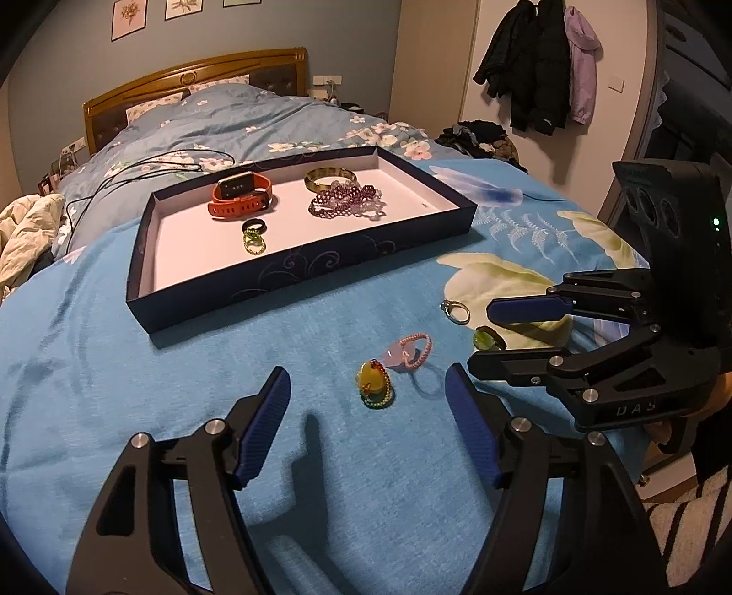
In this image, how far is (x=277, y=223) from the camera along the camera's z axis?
24.7 centimetres

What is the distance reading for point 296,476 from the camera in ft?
0.355

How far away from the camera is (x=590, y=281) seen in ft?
0.506

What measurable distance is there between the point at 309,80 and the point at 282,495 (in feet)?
8.394

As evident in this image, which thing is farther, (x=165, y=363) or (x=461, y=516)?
(x=165, y=363)

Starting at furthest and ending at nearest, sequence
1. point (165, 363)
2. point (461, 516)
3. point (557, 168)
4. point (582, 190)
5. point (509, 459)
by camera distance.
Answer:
1. point (557, 168)
2. point (582, 190)
3. point (165, 363)
4. point (461, 516)
5. point (509, 459)

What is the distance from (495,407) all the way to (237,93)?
2031 mm

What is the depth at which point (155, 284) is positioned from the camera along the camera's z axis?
180 mm

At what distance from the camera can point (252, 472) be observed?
0.217ft

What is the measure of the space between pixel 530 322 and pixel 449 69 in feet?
7.341

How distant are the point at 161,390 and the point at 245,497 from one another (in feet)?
0.261

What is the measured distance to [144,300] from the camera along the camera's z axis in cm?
13.3

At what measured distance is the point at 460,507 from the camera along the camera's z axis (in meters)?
0.101

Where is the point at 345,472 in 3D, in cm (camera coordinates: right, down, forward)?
(-1.0, 8.2, 11.3)

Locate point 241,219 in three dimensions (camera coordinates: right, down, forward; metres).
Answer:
(-0.123, -0.076, 0.249)

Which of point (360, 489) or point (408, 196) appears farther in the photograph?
point (408, 196)

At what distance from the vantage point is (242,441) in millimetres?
69

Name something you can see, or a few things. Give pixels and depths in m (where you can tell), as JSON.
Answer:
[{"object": "orange watch", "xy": [240, 199], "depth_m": 0.241}, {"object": "silver ring", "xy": [455, 311]}, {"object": "wooden headboard", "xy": [156, 84]}, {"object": "bangle", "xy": [331, 177]}, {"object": "green stone ring", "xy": [487, 340]}, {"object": "yellow-green ring", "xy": [374, 382]}]
